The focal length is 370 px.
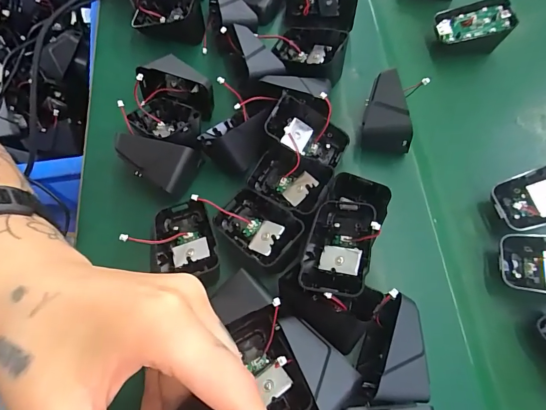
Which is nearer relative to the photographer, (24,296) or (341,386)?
(24,296)

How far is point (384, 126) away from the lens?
0.985 ft

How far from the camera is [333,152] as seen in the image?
0.327 m

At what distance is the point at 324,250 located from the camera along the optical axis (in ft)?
0.887

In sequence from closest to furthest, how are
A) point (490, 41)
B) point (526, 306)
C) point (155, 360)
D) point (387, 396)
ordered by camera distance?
point (155, 360), point (387, 396), point (526, 306), point (490, 41)

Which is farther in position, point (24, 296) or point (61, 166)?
point (61, 166)

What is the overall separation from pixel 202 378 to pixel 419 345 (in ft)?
0.525

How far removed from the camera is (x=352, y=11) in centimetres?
36.5

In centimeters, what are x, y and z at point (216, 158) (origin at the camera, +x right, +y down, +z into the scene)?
(-4.8, -3.9, 30.9)

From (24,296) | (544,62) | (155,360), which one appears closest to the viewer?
(155,360)

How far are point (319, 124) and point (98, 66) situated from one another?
25.5 cm

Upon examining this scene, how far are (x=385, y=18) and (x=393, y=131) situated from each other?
0.190 metres

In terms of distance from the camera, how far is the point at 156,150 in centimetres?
29.1

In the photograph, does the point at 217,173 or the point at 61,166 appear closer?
the point at 217,173

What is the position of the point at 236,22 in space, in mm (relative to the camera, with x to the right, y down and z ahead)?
(-34, -173, 348)

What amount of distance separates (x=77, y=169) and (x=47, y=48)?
215mm

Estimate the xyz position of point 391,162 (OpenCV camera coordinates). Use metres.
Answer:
(0.108, -0.038, 0.333)

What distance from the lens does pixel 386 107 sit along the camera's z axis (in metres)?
0.305

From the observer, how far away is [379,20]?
41.4 centimetres

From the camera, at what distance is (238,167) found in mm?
310

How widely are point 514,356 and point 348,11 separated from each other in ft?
1.104

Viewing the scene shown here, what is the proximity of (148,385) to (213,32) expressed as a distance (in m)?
0.337

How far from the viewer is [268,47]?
0.346 meters
